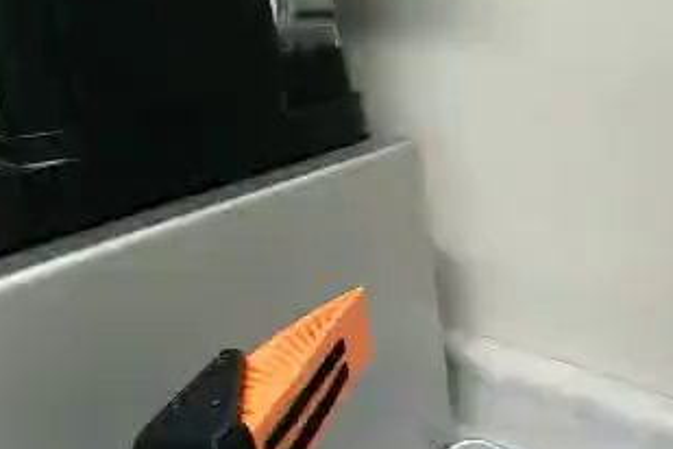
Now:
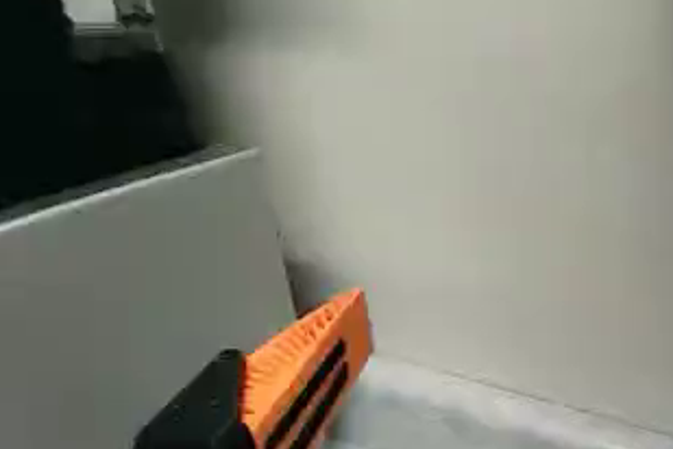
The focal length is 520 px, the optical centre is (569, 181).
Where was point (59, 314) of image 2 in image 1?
[263, 290]
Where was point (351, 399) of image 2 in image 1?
[478, 384]
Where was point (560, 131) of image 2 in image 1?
out of view
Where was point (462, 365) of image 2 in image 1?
[587, 357]
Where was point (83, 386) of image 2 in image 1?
hidden
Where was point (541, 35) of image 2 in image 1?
out of view
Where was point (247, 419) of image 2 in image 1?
on the gripper
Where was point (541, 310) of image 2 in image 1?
out of view
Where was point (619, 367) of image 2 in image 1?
out of view
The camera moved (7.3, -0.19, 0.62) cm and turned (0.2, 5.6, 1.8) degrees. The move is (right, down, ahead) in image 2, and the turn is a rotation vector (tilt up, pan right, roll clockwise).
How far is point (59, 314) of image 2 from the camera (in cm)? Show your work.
In image 1: (263, 290)
Lens distortion: too large to triangulate
Depth ≈ 27.9 cm
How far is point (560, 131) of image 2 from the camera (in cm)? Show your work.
In image 1: out of view, so can't triangulate
Depth ≈ 36.5 cm
